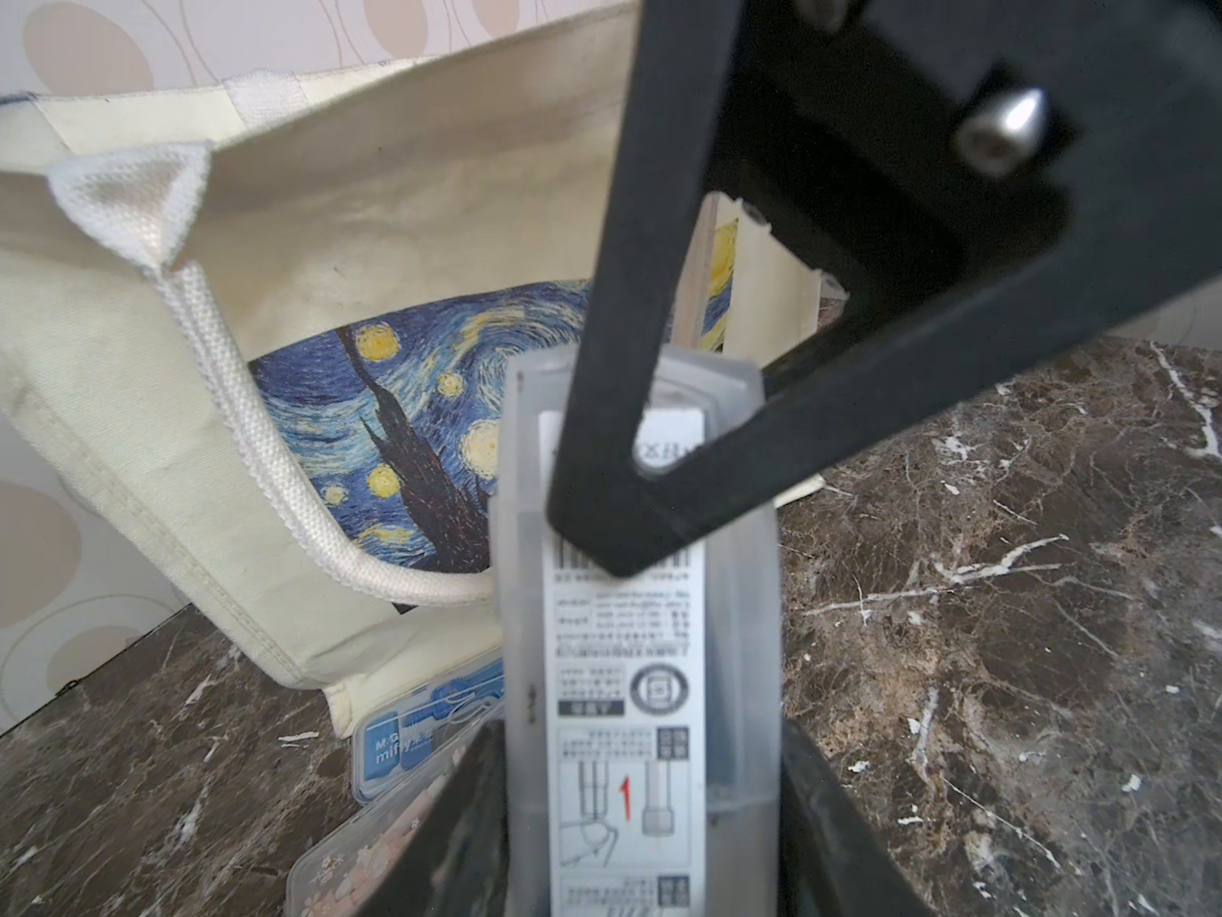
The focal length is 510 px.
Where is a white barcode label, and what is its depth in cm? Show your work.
Location: (625, 628)
Endpoints: (547, 726), (704, 723)
Apparent size = √((704 - 547)² + (726 - 723)²) = 157 px
Real size ≈ 2.2 cm
Depth = focal length · real size / apparent size = 510 · 2.2 / 157 = 7.1 cm
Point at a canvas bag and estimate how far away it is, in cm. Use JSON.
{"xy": [131, 234], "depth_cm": 13.1}
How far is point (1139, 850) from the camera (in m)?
0.210
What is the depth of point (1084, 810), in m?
0.222
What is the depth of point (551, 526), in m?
0.070
